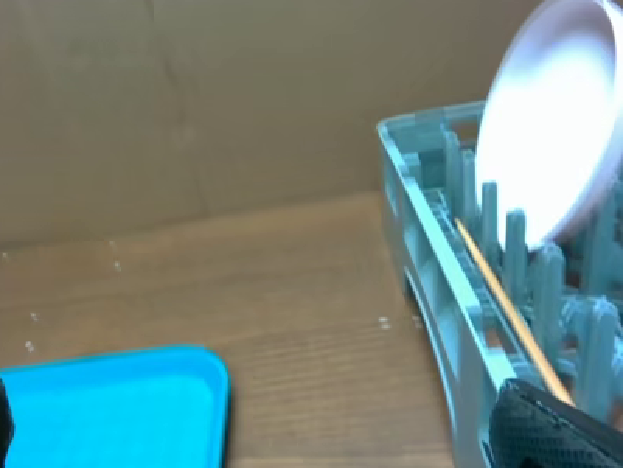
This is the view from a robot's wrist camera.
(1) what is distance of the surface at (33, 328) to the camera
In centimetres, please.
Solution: Depth: 46.9 cm.
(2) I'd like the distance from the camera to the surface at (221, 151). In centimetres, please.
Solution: It's about 59.9 cm away.
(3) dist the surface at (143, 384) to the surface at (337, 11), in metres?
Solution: Close to 0.419 m.
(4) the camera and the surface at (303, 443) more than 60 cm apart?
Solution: no
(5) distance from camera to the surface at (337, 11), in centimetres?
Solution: Its depth is about 53.8 cm.
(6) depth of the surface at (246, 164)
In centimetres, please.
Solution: I'd say 60.8 cm.
